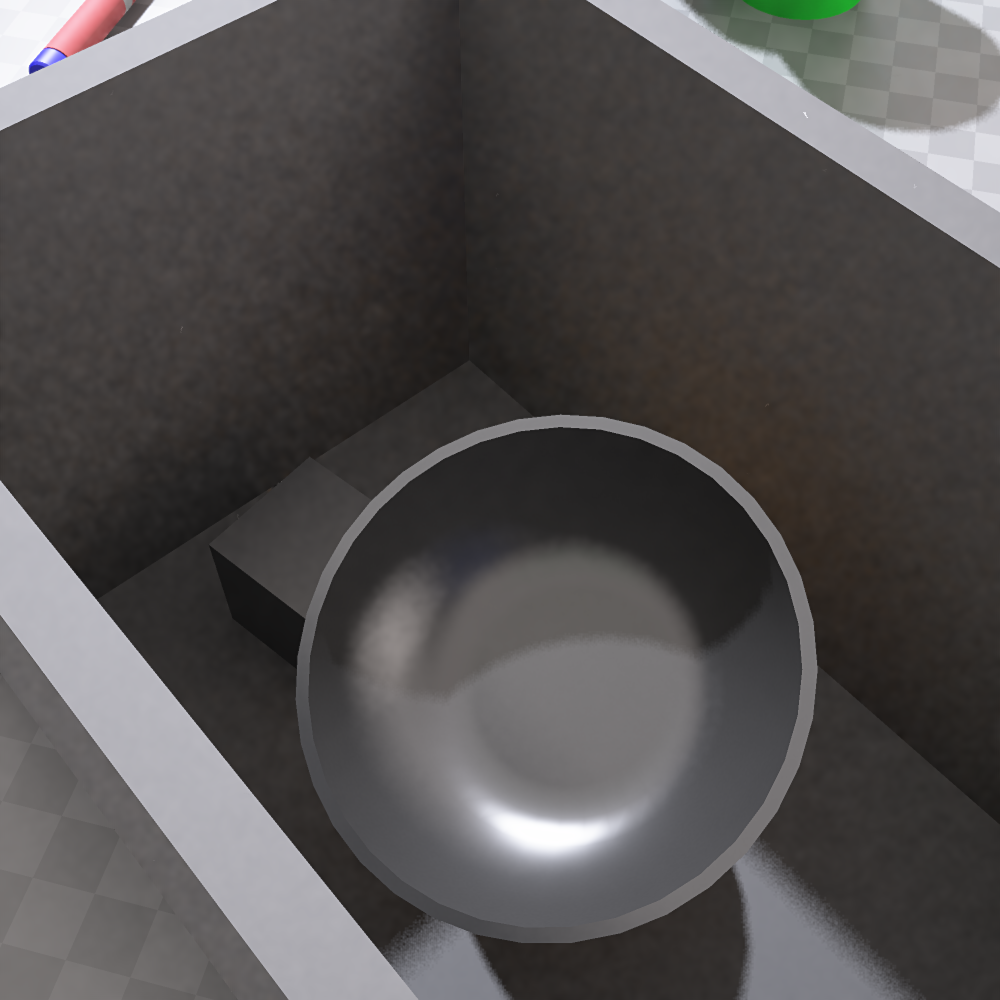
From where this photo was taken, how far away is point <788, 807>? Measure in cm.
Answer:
roughly 36.9 cm
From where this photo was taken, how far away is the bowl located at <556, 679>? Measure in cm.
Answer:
roughly 30.5 cm
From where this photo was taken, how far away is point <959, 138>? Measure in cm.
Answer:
roughly 54.3 cm
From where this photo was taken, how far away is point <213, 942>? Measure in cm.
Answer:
roughly 26.5 cm
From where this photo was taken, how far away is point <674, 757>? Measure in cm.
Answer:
roughly 29.3 cm
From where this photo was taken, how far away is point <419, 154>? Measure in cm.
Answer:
roughly 38.0 cm
